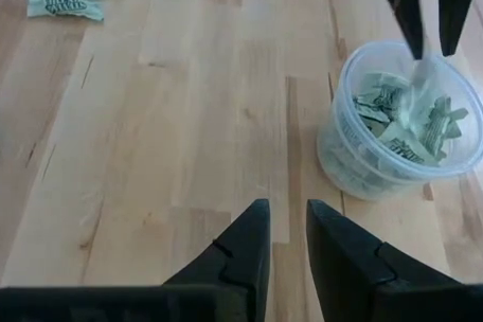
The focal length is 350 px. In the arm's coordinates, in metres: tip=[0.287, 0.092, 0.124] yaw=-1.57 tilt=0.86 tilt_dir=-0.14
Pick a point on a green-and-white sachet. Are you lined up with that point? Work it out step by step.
Green-and-white sachet: at (47, 3)
Spot straight below the gripper: (244, 283)
Offset right in the image ≈ -0.175 m
Offset up in the image ≈ 0.212 m
Image right, in the arm's axes = (cos(yaw), sin(yaw)) = (cos(-1.57), sin(-1.57)) = (0.001, -1.000)
Image up, in the arm's axes = (-sin(yaw), cos(yaw)) = (1.000, 0.001)
Move = offset right · image right + offset up · image up = -0.175 · (0.001, -1.000) + 0.212 · (1.000, 0.001) = (0.212, 0.175) m
Goal = tip + move = (0.287, 0.092) + (0.212, 0.175) = (0.499, 0.267) m
Length of the move = √(0.212² + 0.175²) = 0.275 m
Lined up (within 0.02 m)? 0.275 ≥ 0.02, so no
